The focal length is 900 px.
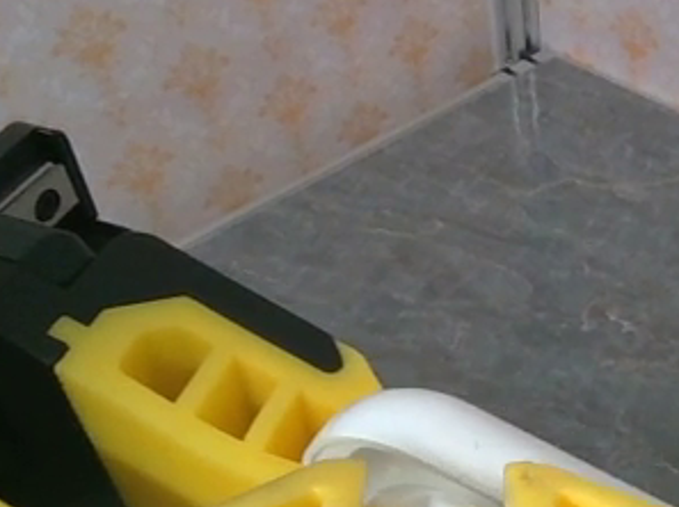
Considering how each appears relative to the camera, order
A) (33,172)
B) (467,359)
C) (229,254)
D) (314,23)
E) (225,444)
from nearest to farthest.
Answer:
(225,444) → (33,172) → (467,359) → (229,254) → (314,23)

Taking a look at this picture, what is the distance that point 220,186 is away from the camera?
0.82 metres

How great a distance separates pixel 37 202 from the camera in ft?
0.56

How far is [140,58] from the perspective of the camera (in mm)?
722

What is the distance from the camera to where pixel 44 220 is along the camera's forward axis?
0.17 metres

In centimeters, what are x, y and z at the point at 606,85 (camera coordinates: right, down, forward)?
(24.5, -15.3, 78.7)

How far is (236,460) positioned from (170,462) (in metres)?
0.01

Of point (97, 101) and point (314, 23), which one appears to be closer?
point (97, 101)

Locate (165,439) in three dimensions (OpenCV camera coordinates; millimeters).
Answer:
(-23, 25, 127)

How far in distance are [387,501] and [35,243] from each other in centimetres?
8.5

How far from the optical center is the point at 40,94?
69.4 centimetres

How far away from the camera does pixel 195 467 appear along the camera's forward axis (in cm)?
12.7

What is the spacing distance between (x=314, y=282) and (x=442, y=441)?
0.56m

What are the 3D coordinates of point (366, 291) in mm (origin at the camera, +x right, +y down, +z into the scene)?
(21, 26, 645)

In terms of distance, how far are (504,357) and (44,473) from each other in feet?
1.45

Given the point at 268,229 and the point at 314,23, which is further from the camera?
the point at 314,23

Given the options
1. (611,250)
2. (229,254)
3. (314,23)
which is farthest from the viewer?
(314,23)

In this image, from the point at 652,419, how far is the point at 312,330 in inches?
16.56

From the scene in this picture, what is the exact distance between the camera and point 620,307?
22.81 inches

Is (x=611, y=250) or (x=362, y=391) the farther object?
(x=611, y=250)

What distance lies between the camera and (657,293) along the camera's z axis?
0.58 metres

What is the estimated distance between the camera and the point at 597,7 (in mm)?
801

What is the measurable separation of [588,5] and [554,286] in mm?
339
